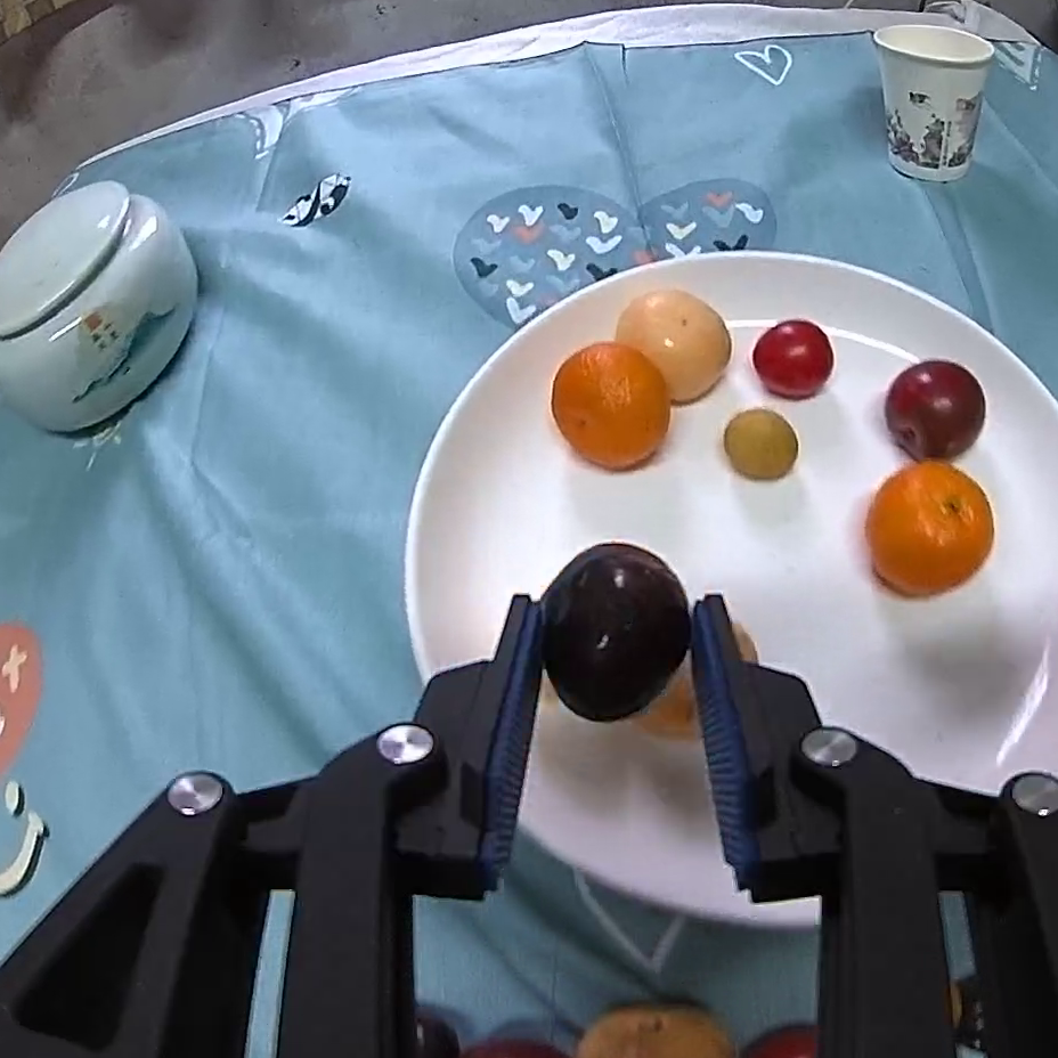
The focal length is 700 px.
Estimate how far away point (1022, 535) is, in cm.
23.6
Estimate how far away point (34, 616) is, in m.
0.232
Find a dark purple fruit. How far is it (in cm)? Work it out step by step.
Pixel: (616, 609)
Edges: (616, 544), (616, 719)
Apparent size = 719 - 544 = 175 px
Real size ≈ 3.2 cm
Distance from the camera = focal length × real size / apparent size = 700 × 3.2 / 175 = 12.8 cm
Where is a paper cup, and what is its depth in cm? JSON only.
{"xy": [933, 68], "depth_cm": 31.0}
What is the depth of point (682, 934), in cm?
17.6
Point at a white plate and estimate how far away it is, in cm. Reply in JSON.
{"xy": [977, 686], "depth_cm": 20.9}
